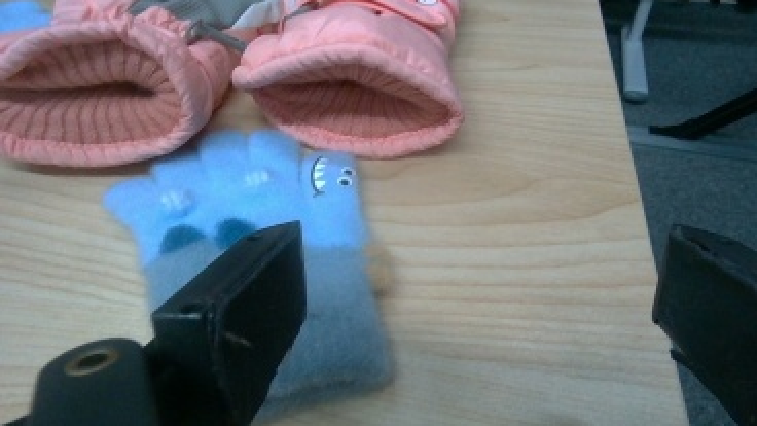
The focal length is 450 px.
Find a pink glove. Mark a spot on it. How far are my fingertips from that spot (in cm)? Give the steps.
Where the fingertips would meet: at (470, 254), depth: about 11.2 cm
Pink glove: at (346, 79), depth: about 17.3 cm
Forward = object depth - fingertip depth = 17.3 - 11.2 = 6.1 cm
Right of the fingertips: about -4.3 cm
Down from the fingertips: about -6.4 cm
Straight-line distance = sqrt(forward^2 + right^2 + down^2) = sqrt(6.1^2 + (-4.3)^2 + (-6.4)^2) = 9.8 cm
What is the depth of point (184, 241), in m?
0.144
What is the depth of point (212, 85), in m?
0.191
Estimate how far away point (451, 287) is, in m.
0.146
